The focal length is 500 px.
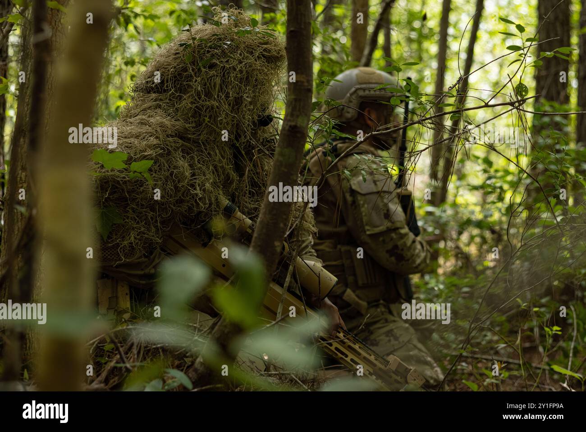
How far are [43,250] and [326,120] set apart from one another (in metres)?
1.50

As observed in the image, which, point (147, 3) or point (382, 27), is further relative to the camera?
point (147, 3)

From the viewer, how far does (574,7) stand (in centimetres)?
825

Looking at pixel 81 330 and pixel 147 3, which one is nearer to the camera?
pixel 81 330

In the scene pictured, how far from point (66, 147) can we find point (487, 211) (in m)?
5.19

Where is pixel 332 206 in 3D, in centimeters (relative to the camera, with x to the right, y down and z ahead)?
(29, -7, 367)

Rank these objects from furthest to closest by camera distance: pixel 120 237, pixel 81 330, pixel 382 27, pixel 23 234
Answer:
pixel 382 27, pixel 120 237, pixel 23 234, pixel 81 330

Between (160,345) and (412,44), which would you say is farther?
(412,44)

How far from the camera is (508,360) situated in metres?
3.82

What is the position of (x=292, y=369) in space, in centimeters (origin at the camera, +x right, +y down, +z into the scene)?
(0, 66, 214)

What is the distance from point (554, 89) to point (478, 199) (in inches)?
171

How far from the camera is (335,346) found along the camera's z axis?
277cm

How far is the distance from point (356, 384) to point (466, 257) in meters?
4.35

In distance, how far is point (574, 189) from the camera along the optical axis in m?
5.06

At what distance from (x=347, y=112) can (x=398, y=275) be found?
1.29 metres

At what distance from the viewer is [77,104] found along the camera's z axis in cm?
93

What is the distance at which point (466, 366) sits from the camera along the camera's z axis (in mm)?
3725

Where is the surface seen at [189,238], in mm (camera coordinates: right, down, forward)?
(-526, 112, 2525)

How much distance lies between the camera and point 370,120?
3709 millimetres

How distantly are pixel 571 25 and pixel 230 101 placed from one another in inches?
213

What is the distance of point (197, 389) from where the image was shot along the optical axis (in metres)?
1.67

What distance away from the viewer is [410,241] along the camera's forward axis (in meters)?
3.57
